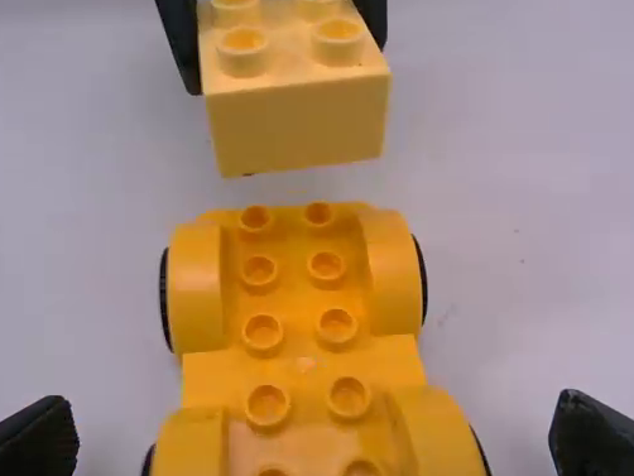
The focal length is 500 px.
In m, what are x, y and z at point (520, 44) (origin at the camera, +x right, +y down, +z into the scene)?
(0.097, -0.092, 0.236)

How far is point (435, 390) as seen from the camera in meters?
0.10

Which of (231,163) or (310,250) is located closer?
(231,163)

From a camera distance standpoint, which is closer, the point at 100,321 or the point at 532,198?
the point at 100,321

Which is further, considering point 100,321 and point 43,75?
point 43,75

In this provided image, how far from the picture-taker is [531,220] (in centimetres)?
16.4

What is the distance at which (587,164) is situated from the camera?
18.2 cm

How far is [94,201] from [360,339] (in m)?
0.10

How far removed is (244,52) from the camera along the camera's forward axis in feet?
0.27

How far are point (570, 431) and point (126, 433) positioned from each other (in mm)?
95

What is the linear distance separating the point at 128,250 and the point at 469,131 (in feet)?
0.43

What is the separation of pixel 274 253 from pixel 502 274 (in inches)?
2.82

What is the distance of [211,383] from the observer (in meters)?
0.10

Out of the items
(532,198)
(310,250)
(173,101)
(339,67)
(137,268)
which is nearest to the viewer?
(339,67)

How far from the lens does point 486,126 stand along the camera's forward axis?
19.5cm

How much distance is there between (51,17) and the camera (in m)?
0.24

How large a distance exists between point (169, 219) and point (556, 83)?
17.3cm

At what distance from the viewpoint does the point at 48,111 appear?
193 millimetres

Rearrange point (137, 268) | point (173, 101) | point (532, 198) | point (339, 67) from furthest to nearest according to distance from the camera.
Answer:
point (173, 101)
point (532, 198)
point (137, 268)
point (339, 67)

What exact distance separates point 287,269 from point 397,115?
0.339ft

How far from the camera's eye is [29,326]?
0.437 feet

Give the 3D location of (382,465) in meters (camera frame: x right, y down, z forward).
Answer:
(0.012, 0.042, 0.091)

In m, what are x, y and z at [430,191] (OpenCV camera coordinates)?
(0.039, -0.016, 0.171)
